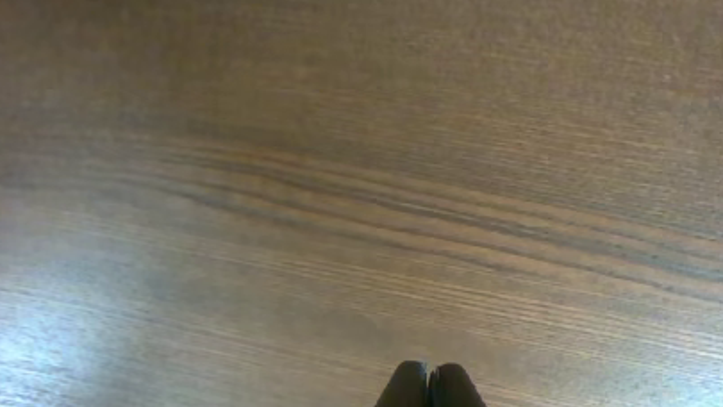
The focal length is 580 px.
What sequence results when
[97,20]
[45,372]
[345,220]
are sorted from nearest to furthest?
[345,220] → [97,20] → [45,372]

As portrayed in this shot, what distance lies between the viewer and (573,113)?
0.270m

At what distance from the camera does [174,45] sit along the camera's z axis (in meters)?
0.324

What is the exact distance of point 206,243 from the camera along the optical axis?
33.0cm

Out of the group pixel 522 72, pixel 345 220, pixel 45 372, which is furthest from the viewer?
pixel 45 372

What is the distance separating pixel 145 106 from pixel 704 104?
29.0cm

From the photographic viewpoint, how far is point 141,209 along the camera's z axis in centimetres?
33.9

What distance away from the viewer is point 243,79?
1.034 feet

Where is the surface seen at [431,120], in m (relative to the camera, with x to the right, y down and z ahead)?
(0.036, -0.042, 0.290)

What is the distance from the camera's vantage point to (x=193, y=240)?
1.090 feet

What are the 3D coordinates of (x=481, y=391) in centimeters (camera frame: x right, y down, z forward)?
(6.2, 9.7, 29.7)

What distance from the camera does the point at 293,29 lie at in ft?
1.000

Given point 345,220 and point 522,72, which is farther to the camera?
point 345,220

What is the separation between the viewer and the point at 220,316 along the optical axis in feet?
1.091

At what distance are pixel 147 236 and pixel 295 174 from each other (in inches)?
3.74

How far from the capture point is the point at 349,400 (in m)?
0.317

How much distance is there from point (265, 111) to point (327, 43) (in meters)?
0.049

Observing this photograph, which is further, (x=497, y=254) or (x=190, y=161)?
(x=190, y=161)

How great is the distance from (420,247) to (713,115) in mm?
155

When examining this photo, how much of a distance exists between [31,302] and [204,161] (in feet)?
0.460

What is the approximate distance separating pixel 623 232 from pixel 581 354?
65 mm

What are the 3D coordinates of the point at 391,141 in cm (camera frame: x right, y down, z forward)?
(1.6, -3.2, 29.6)

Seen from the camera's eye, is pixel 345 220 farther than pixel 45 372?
No
